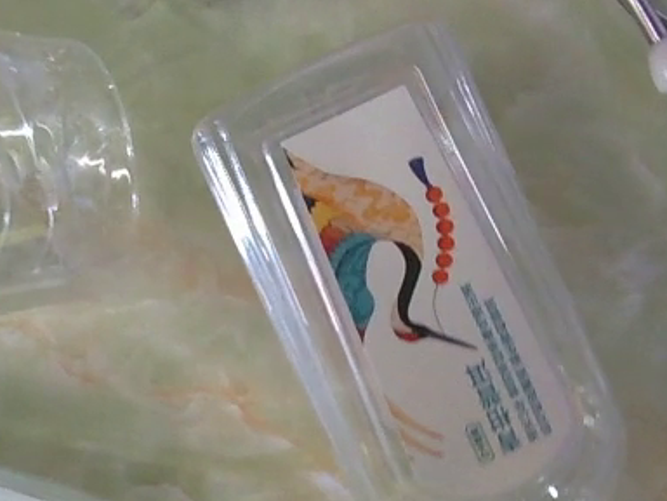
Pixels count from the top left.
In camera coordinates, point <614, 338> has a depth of 18.3 centimetres.
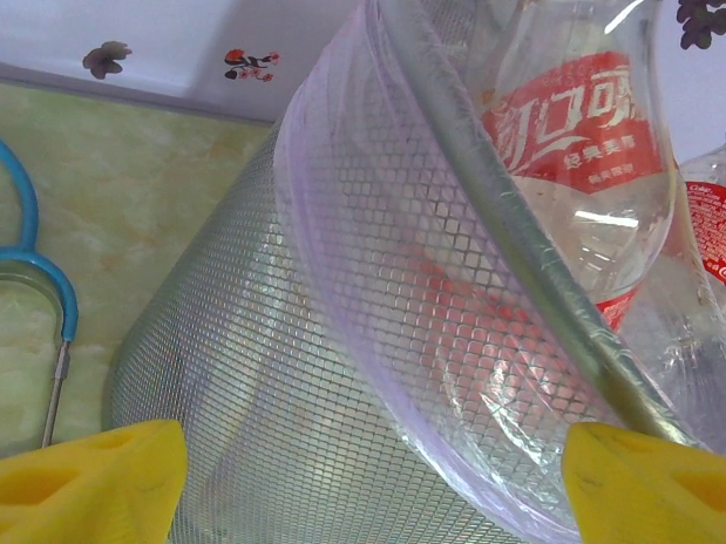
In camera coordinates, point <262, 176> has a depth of 16.0 centimetres.
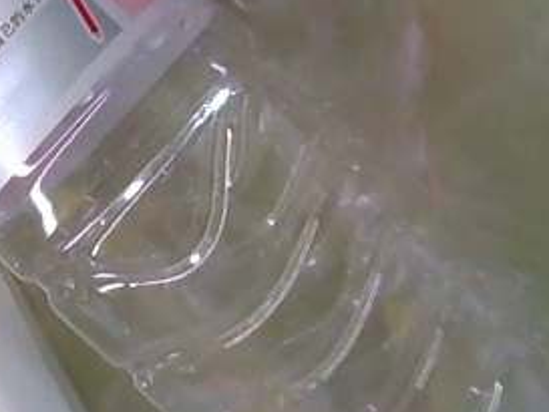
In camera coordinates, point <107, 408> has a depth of 19.8 centimetres.
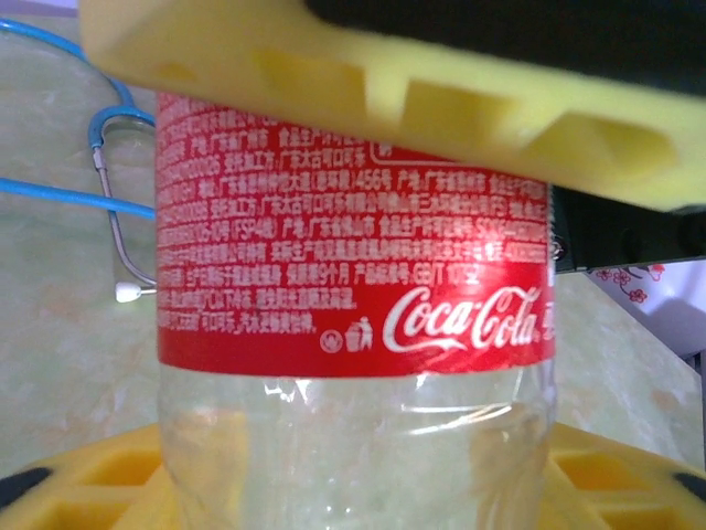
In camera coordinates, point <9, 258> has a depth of 23.5 centimetres.
